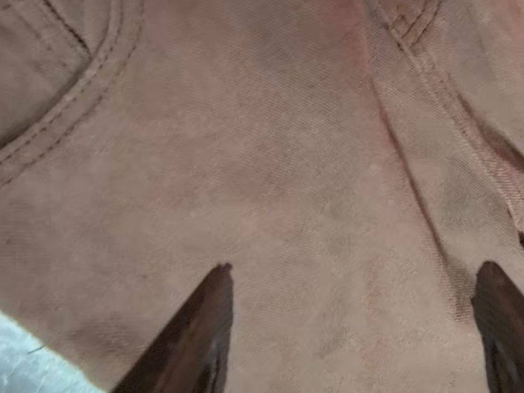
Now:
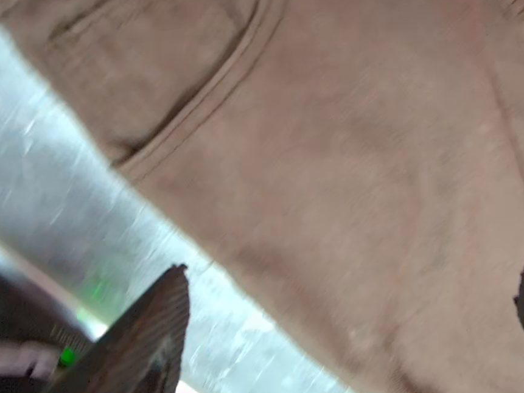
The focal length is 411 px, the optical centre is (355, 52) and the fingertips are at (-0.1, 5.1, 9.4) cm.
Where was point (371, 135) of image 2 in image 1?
[248, 184]
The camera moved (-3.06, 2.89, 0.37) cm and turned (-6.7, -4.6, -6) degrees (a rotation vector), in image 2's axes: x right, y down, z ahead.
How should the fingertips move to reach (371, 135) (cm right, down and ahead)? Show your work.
Same point in image 1: (248, 184)
Lens distortion: small, but non-square pixels can throw off triangulation
Depth ≈ 21.5 cm
Right of the camera ≈ 0.8 cm
Down from the camera ≈ 4.0 cm
Offset = (right, down, depth) - fingertips = (0.8, 4.0, 21.5) - (-0.1, 5.1, 9.4) = (0.9, -1.1, 12.1) cm
Between the fingers? no
